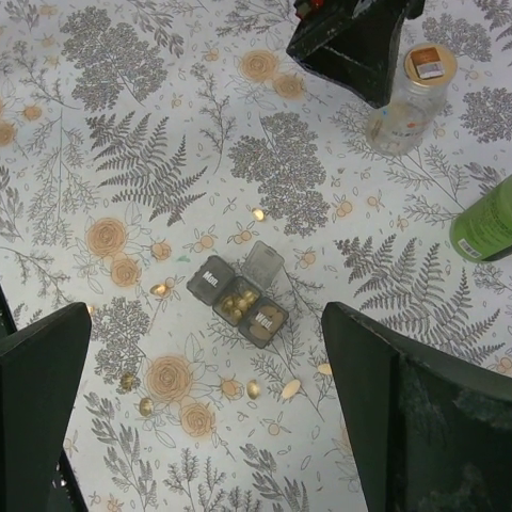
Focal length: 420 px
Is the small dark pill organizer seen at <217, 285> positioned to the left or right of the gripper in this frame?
Right
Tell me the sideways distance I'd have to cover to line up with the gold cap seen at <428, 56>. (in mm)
167 millimeters right
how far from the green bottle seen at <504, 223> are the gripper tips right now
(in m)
0.259 meters
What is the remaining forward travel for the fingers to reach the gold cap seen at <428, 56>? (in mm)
233 millimeters
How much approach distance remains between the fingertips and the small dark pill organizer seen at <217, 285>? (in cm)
13.3 centimeters
